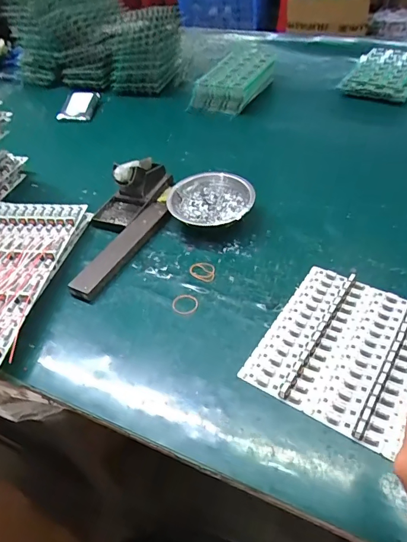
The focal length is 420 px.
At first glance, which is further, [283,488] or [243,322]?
[243,322]

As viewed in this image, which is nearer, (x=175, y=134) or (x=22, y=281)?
(x=22, y=281)

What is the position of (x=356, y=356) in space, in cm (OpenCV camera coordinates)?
(16.3, 9.2, 44.6)

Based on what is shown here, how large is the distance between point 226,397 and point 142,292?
0.608 feet

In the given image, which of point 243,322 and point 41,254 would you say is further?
point 41,254

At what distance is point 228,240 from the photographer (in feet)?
1.97

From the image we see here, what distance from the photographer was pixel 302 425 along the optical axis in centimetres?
39.8

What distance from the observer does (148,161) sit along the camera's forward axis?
0.69 meters

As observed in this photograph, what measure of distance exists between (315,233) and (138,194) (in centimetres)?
28.3

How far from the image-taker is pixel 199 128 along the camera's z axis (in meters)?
0.82

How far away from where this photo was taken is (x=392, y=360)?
428 millimetres

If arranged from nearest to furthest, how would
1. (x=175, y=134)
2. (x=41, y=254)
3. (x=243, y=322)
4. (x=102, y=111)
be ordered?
(x=243, y=322) < (x=41, y=254) < (x=175, y=134) < (x=102, y=111)

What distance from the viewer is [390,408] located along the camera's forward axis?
1.314ft

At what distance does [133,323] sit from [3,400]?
19.2 centimetres

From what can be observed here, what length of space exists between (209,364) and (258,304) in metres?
0.10

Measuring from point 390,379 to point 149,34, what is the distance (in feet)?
2.93

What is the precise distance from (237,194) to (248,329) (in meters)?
0.25

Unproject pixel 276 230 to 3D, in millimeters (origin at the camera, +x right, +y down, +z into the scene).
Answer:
(106, -58, 605)

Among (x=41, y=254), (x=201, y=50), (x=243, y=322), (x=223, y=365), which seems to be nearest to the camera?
(x=223, y=365)

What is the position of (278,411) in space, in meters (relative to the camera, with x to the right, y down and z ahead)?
(0.074, 0.138, 0.410)

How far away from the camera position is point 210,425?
0.41 metres

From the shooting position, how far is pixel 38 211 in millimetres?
642

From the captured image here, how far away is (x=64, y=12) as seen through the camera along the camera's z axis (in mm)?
958
